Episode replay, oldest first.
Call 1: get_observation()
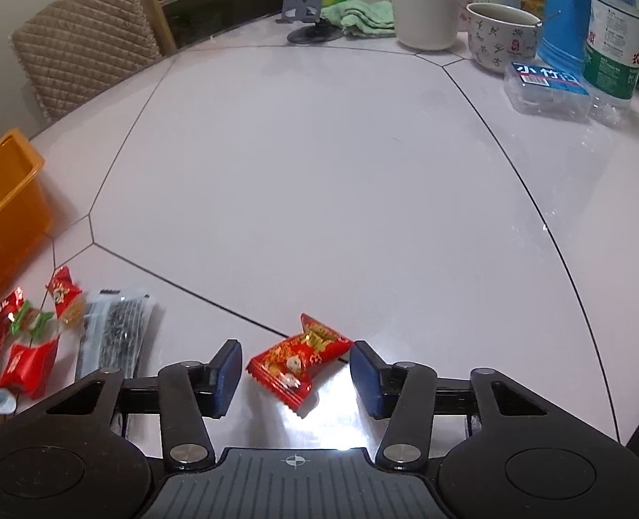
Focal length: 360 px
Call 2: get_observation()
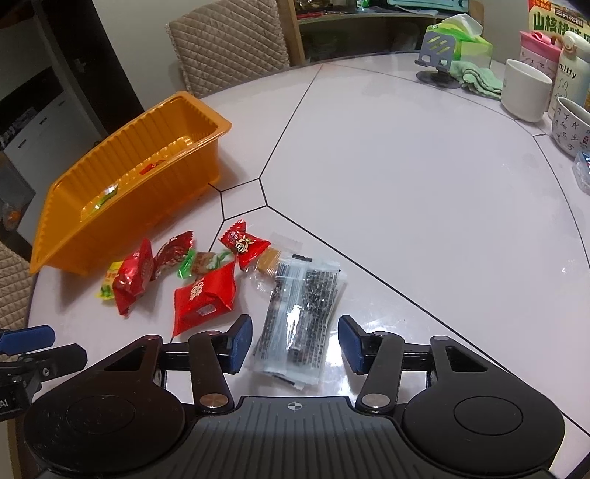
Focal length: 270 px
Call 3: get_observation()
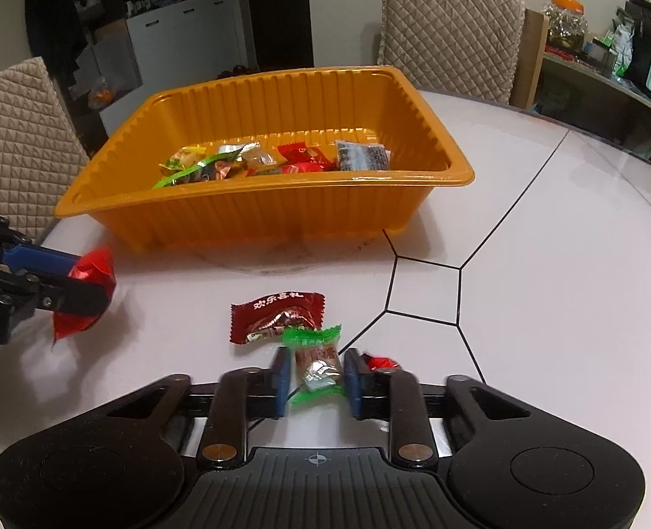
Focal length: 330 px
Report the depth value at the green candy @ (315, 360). 0.137 meters.
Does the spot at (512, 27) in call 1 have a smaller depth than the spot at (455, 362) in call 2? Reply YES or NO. NO.
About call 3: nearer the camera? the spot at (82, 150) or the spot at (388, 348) The spot at (388, 348).
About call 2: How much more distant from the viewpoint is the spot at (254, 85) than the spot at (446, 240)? 0.259 meters.
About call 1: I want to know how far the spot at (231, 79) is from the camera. 0.405 meters.
